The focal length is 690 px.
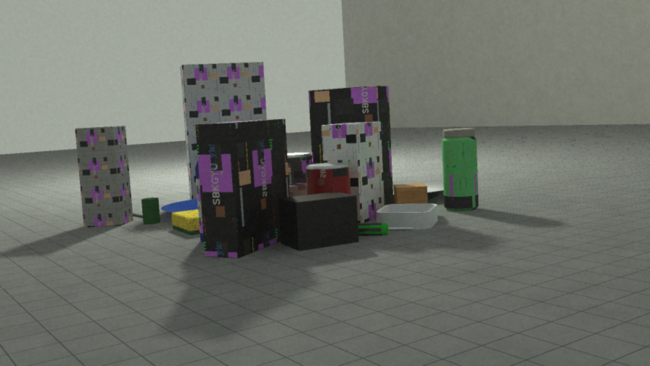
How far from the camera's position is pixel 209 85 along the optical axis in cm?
161.8

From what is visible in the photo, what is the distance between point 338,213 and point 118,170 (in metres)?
0.527

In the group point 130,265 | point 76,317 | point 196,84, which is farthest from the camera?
point 196,84

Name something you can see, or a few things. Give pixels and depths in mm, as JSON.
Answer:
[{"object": "cylinder", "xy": [151, 210], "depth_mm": 1340}, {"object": "jar", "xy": [460, 169], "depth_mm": 1279}, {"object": "box", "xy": [360, 162], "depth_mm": 1208}]

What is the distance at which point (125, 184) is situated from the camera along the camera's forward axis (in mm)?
1372

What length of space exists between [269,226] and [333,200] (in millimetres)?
111

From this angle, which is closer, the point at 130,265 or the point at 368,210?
the point at 130,265

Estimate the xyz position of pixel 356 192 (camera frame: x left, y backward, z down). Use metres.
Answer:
(-0.055, -1.207, 0.016)

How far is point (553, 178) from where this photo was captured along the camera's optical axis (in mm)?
1741

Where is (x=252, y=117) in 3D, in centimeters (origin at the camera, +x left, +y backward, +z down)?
(17.4, -165.2, -15.7)

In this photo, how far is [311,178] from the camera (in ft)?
3.774

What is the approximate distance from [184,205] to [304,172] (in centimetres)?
34.8

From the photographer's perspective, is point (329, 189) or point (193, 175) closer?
point (329, 189)

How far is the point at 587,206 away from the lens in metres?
1.269

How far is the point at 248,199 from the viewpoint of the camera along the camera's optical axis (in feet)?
3.292

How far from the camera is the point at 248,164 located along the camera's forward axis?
39.52 inches

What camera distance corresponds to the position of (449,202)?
1.298 m

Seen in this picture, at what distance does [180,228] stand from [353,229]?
0.357 meters
